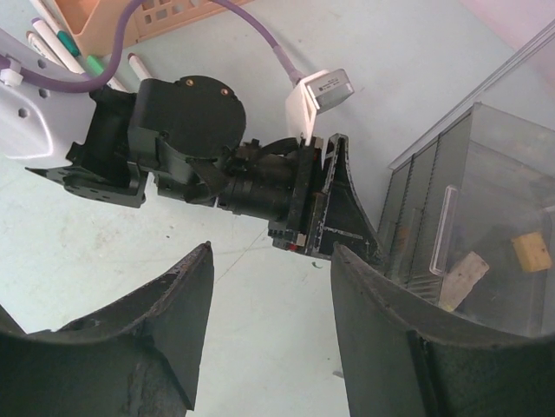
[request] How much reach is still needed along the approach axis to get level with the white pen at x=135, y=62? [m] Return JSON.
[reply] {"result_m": 0.326}
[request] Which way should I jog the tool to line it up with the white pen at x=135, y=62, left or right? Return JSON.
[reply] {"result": "left"}
